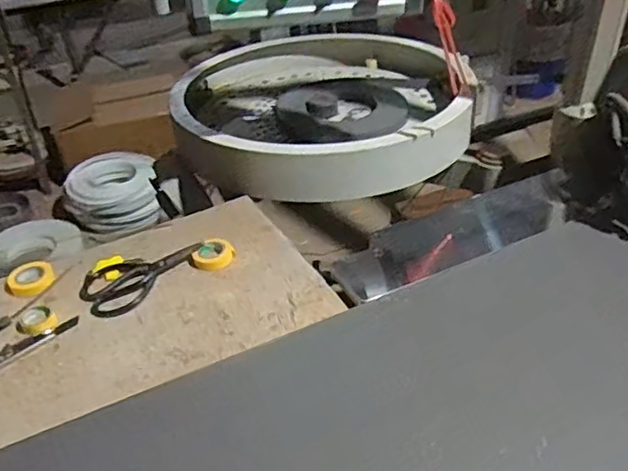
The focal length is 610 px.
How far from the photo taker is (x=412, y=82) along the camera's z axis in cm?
143.9

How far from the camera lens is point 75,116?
105.45 inches

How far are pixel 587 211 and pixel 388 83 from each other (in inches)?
19.67

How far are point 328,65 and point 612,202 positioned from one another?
777 millimetres

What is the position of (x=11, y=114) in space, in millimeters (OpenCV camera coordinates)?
(-1281, -510, 2581)

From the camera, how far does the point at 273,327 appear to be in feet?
2.783

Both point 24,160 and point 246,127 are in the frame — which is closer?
point 246,127

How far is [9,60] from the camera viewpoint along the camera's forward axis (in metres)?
2.386

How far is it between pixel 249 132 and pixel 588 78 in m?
0.664

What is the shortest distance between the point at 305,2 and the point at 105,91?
201.0 cm

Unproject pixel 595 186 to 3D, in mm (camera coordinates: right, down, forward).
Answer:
(517, -89, 1121)

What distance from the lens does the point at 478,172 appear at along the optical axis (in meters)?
1.277

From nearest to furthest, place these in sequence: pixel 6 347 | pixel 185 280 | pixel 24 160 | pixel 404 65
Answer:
pixel 6 347, pixel 185 280, pixel 404 65, pixel 24 160

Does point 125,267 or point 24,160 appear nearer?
point 125,267

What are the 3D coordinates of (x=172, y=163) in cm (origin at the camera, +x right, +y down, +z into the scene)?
(-30.2, -15.2, 129.9)

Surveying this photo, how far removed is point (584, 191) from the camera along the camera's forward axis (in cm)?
113.9

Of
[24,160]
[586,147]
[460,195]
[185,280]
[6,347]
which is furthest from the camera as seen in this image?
[24,160]

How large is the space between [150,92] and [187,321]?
2.080 metres

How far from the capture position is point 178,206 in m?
1.241

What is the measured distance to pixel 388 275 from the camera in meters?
1.403

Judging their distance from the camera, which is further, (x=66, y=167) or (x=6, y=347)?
(x=66, y=167)

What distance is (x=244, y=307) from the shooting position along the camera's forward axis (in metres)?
0.887

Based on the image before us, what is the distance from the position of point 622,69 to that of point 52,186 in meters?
2.307
